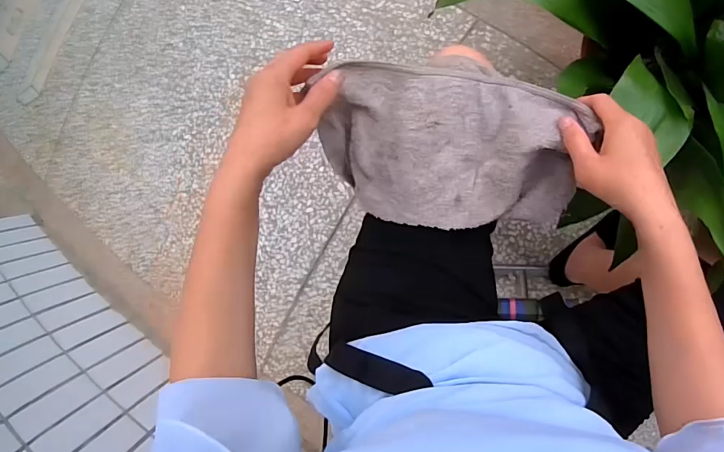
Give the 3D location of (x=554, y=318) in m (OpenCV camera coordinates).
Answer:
(0.230, 0.112, 0.491)

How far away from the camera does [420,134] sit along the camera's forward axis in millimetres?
390

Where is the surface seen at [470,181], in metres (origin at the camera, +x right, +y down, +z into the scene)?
(0.097, -0.041, 0.394)

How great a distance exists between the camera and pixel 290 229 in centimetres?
91.8

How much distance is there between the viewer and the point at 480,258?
487 mm

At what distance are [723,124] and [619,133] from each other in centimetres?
15.0

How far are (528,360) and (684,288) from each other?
16.8 centimetres

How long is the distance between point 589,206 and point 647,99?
0.423ft

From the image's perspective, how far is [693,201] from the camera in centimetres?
33.7

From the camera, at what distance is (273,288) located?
3.086 feet

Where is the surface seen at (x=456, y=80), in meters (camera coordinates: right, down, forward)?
(0.080, -0.132, 0.380)

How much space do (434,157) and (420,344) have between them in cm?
17.6

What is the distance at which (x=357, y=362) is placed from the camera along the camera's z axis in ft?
1.399

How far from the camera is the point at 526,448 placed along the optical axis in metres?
0.210

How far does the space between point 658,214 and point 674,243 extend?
0.026 meters

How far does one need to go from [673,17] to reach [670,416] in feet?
1.451

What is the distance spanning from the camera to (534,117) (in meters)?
0.360

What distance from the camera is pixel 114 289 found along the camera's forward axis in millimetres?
976
